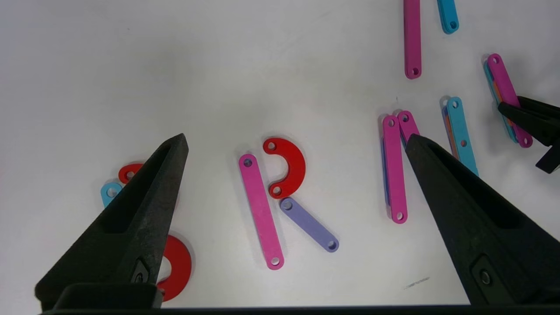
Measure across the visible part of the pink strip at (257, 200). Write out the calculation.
True size ≈ 13.2 cm
Endpoints: (245, 154), (277, 269)
Apparent size = √((277 - 245)² + (269 - 154)²) = 119 px
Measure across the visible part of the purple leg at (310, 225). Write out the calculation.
True size ≈ 8.9 cm
Endpoints: (282, 199), (337, 249)
Apparent size = √((337 - 282)² + (249 - 199)²) = 74 px
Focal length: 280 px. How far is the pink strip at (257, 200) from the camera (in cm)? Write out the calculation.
Depth = focal length × true size / apparent size = 280 × 13.2 / 119 = 31.1 cm
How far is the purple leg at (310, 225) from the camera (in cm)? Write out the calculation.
Depth = focal length × true size / apparent size = 280 × 8.9 / 74 = 33.7 cm
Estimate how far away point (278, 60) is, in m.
0.324
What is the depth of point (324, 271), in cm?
33.1
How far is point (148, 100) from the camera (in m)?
0.300
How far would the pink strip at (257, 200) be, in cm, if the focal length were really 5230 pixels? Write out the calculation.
Depth = focal length × true size / apparent size = 5230 × 13.2 / 119 = 580.1 cm
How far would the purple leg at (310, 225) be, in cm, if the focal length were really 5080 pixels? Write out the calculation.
Depth = focal length × true size / apparent size = 5080 × 8.9 / 74 = 611.0 cm
